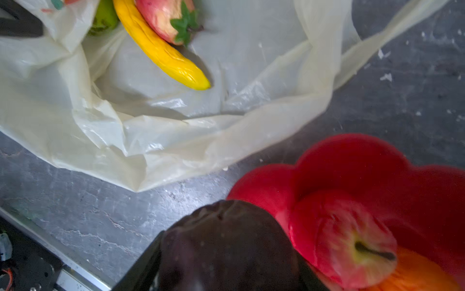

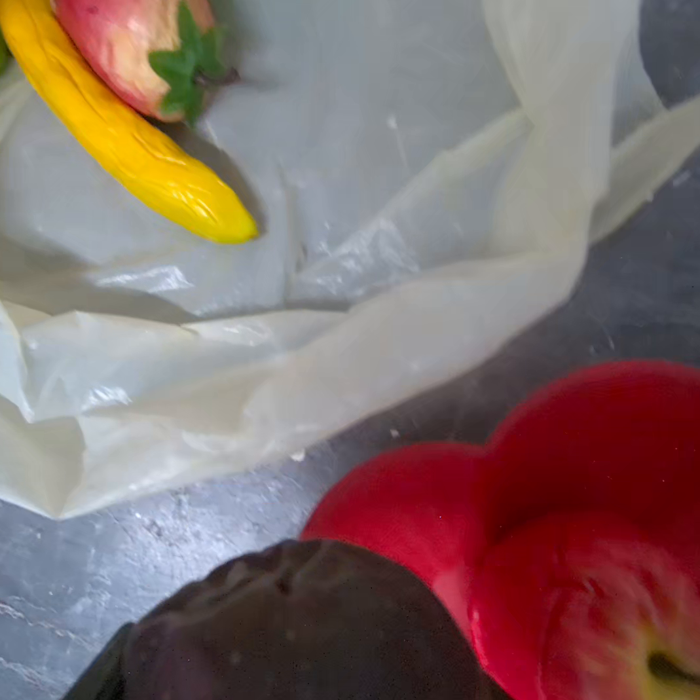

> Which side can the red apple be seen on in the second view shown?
right
